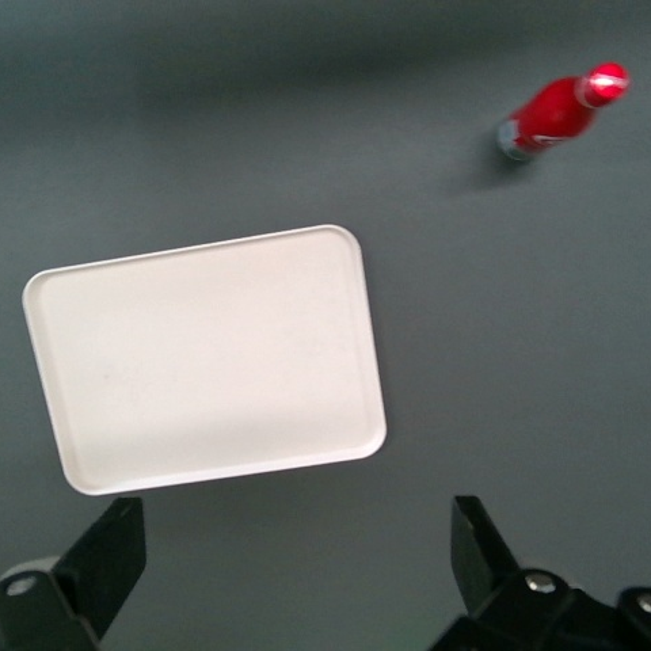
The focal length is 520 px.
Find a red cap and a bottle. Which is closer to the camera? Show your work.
Red cap: at (606, 82), depth ≈ 37.6 cm
Bottle: at (564, 107), depth ≈ 41.9 cm
Depths: 37.6 < 41.9
Answer: red cap
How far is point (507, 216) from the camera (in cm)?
56.9
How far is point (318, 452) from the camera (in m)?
0.608
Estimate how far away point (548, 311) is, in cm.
58.2
